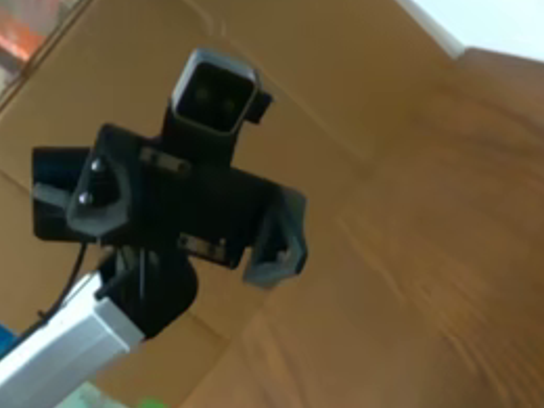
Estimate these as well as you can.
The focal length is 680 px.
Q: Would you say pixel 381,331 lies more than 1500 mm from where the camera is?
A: Nope
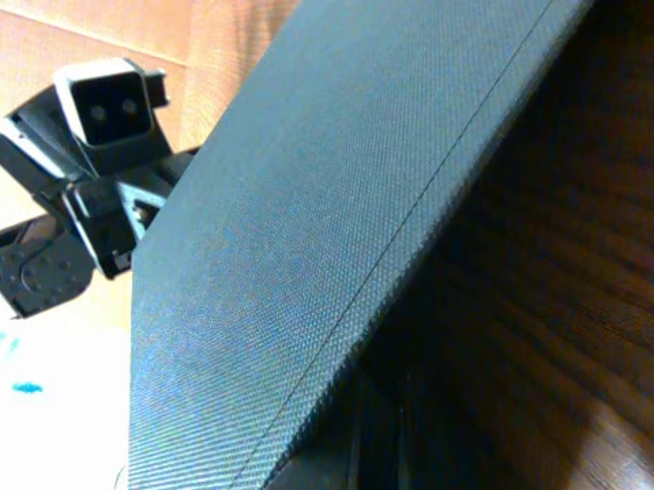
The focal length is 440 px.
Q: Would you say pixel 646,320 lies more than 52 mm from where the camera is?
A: Yep
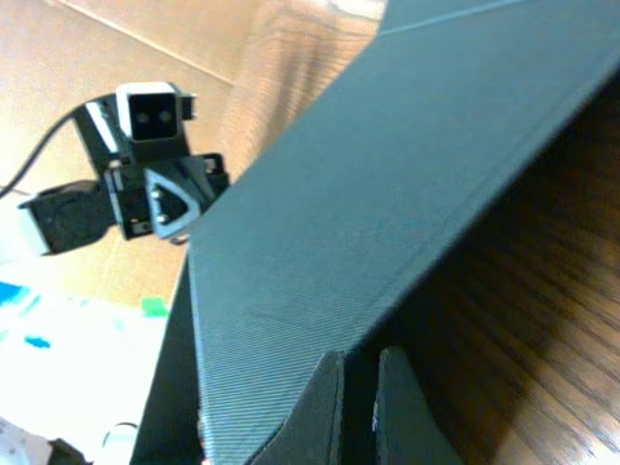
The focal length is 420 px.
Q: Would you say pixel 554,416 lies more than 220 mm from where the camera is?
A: Nope
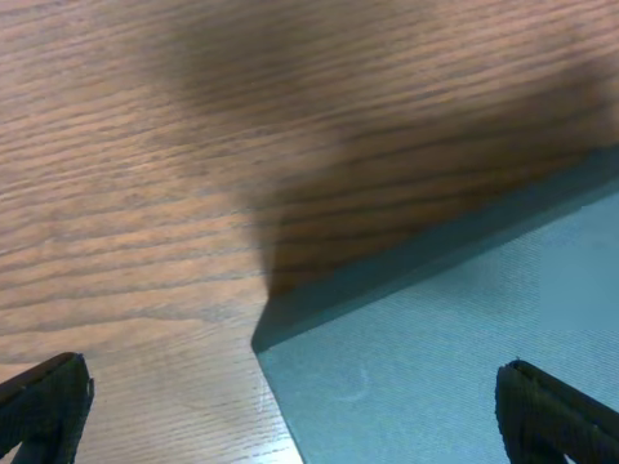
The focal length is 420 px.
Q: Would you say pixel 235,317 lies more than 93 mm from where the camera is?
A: Yep
